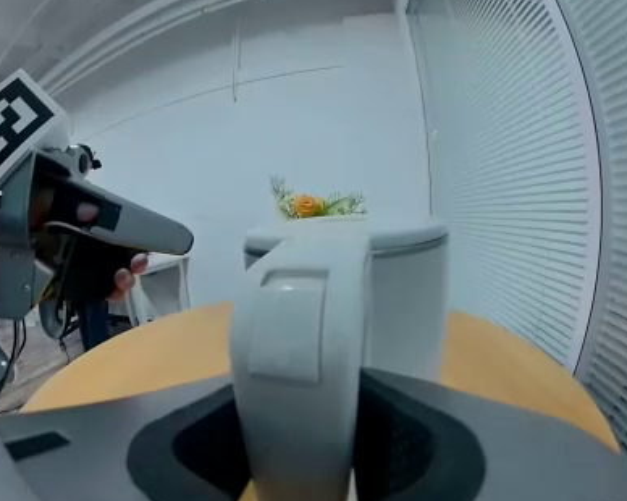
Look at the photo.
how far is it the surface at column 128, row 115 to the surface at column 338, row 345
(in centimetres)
Roughly 299.6 cm.
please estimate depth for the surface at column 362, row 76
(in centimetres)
The surface at column 362, row 76 sits about 149.5 cm away.
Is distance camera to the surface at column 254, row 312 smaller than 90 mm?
Yes.
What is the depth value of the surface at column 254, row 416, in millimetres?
I'd estimate 69 mm.
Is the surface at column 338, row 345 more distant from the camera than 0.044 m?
Yes.
